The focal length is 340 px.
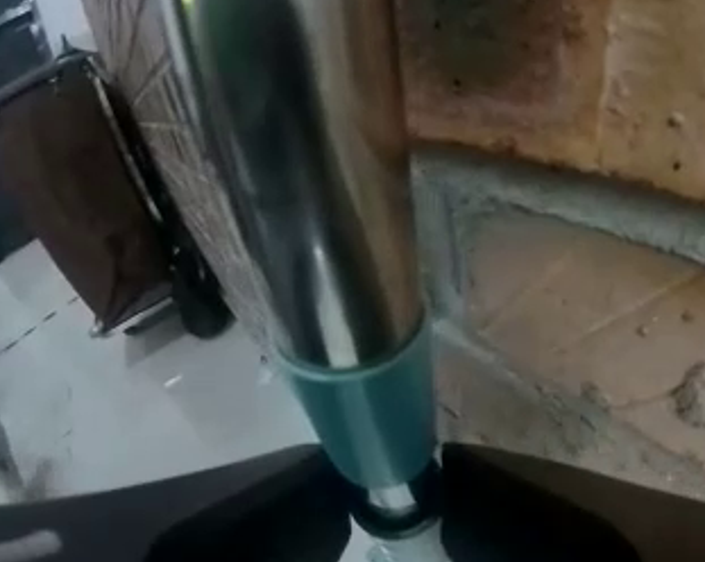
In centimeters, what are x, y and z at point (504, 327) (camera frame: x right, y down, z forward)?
(4.1, 1.3, 8.7)

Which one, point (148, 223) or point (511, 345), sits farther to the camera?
point (148, 223)

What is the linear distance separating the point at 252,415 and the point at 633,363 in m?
1.193

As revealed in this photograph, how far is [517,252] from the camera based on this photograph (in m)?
0.070

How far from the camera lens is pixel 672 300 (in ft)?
0.144

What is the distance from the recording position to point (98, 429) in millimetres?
1211

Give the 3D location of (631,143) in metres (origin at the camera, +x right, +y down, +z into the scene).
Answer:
(0.040, -0.021, 0.039)

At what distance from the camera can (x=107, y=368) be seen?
1379mm

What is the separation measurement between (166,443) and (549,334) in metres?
1.392

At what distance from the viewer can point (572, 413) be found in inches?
3.17

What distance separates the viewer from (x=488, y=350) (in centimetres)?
9.9

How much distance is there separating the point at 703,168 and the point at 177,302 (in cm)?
143.2

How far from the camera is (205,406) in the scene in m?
1.165

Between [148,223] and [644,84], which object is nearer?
[644,84]

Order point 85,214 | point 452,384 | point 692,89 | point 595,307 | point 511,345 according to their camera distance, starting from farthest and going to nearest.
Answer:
point 85,214 → point 452,384 → point 511,345 → point 595,307 → point 692,89

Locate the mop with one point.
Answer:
[268, 28]

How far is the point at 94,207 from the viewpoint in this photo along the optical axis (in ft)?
3.432

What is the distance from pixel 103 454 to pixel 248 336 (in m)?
0.771
